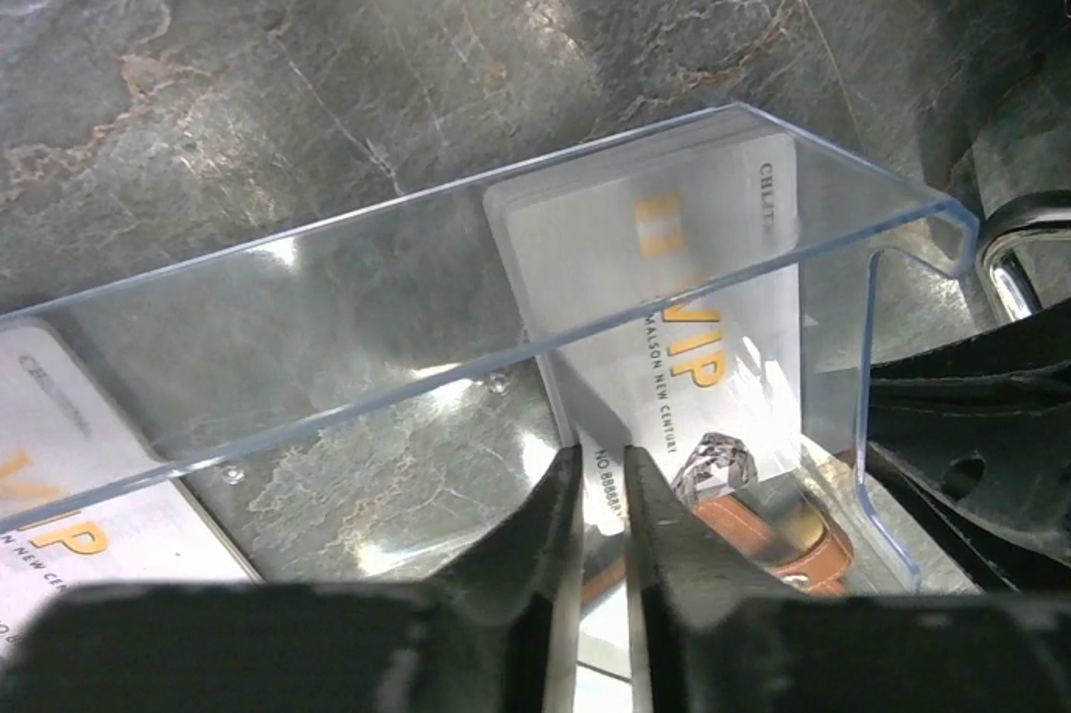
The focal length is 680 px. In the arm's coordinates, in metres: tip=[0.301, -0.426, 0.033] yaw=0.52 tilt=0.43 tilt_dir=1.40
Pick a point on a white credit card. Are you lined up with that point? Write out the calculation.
White credit card: at (663, 218)
Spot straight below the gripper: (581, 409)
Offset right in the image ≈ 0.012 m
Offset up in the image ≈ 0.053 m
Image right, in the arm's axes = (cos(yaw), sin(yaw)) = (cos(0.52), sin(0.52)) = (0.868, 0.497)
Image up, in the arm's axes = (-sin(yaw), cos(yaw)) = (-0.497, 0.868)
Move = offset right × image right + offset up × image up = 0.012 × (0.868, 0.497) + 0.053 × (-0.497, 0.868) = (-0.016, 0.052) m
Target = tip + move = (0.301, -0.426) + (-0.016, 0.052) = (0.285, -0.374) m
Length of the move = √((-0.016)² + 0.052²) = 0.054 m
Lined up (within 0.02 m)? 0.054 ≥ 0.02, so no
